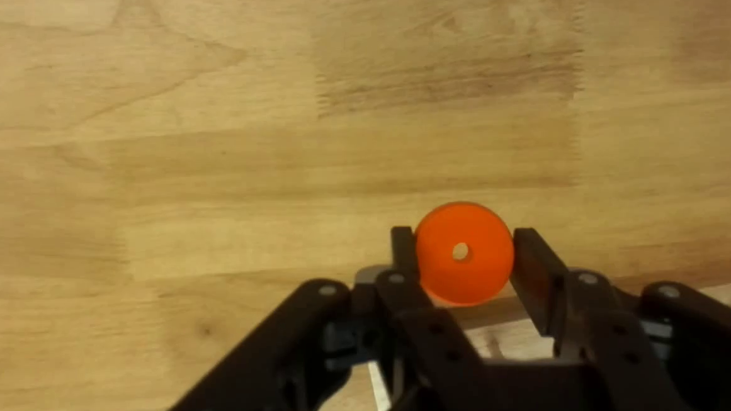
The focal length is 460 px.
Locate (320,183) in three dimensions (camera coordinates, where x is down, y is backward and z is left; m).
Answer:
(-0.011, -0.241, 0.023)

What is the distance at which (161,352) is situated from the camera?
26.0 cm

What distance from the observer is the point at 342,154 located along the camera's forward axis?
0.782 feet

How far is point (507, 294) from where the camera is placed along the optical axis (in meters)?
0.25

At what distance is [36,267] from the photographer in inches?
9.96

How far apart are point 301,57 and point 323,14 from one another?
2.4 centimetres

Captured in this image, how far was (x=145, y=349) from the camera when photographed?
10.21 inches

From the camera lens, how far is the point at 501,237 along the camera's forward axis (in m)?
0.17

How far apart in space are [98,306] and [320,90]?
16.7 cm

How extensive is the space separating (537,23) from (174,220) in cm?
21.1

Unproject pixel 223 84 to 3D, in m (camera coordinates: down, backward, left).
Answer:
(-0.061, -0.235, 0.072)

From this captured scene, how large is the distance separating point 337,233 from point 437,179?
0.197ft

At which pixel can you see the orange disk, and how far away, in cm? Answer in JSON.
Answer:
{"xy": [484, 275], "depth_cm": 16.4}

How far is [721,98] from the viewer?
0.23m

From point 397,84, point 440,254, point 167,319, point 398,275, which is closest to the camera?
point 398,275

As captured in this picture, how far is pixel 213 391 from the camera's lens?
8.6 cm

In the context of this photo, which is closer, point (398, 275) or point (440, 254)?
point (398, 275)

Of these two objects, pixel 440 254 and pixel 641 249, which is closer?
pixel 440 254
